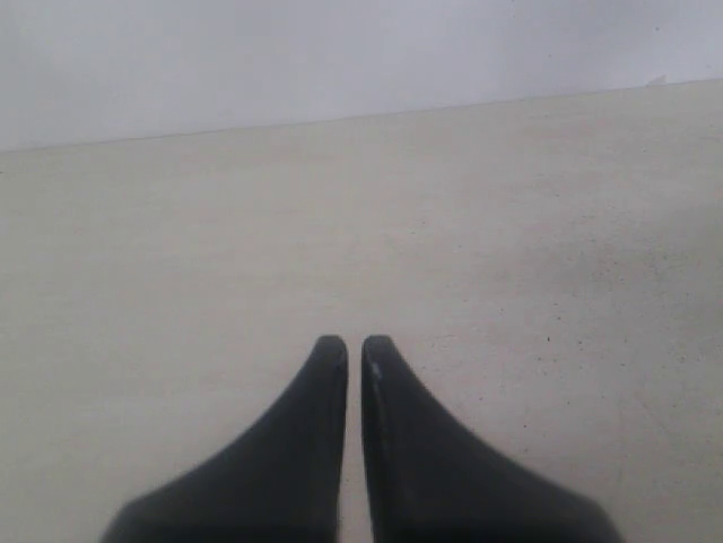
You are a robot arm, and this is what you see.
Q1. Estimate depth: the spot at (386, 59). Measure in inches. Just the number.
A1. 20.1

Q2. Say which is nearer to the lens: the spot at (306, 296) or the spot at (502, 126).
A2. spot at (306, 296)

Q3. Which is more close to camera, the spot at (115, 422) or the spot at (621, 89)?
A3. spot at (115, 422)

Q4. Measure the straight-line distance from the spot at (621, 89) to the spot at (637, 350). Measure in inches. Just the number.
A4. 13.2

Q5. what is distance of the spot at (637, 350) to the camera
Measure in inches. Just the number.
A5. 11.5

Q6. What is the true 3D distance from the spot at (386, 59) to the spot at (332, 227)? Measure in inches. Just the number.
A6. 7.5

